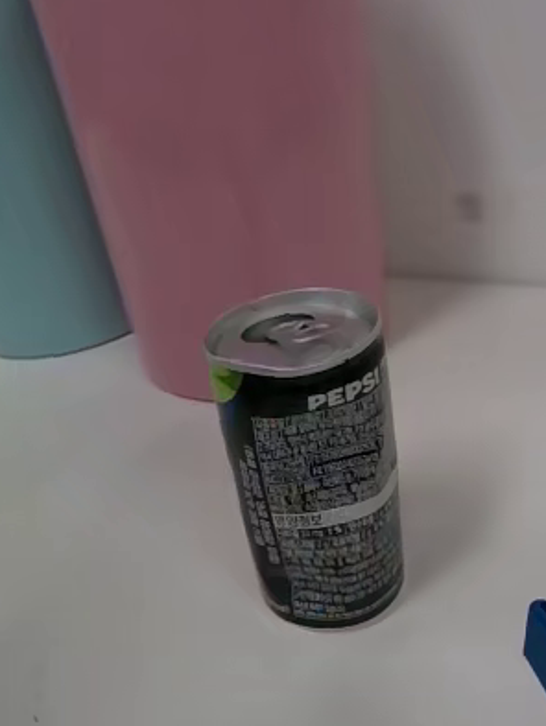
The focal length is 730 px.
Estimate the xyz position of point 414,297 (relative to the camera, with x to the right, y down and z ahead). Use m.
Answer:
(0.089, -0.041, 0.469)

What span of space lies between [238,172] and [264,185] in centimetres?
1.3

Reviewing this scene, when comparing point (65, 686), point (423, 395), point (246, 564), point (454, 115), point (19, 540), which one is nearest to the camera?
point (65, 686)

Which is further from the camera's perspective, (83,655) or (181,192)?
(181,192)

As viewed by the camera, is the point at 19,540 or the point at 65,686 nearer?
the point at 65,686

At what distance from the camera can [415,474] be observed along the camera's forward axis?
0.31 m

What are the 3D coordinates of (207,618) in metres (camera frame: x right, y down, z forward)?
(-0.023, 0.092, 0.253)

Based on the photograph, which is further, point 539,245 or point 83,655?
point 539,245

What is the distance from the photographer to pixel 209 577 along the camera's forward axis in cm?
27.1

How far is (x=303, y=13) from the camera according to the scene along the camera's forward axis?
31.0cm

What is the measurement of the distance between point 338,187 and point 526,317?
14.4 centimetres

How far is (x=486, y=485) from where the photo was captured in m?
0.29

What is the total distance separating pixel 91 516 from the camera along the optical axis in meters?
0.32

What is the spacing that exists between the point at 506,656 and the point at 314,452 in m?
0.09

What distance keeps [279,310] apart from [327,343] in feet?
0.10

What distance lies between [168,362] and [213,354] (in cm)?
19.0

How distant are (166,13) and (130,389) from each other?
0.658 ft

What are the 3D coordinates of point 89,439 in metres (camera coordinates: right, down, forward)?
(-0.096, 0.040, 0.376)

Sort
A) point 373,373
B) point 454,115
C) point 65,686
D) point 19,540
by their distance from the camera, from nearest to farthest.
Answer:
1. point 373,373
2. point 65,686
3. point 19,540
4. point 454,115

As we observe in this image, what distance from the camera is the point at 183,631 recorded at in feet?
0.82

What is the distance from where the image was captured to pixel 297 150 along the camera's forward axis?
0.33 meters

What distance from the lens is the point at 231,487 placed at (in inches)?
12.59

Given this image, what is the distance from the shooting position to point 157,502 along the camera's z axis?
0.32m
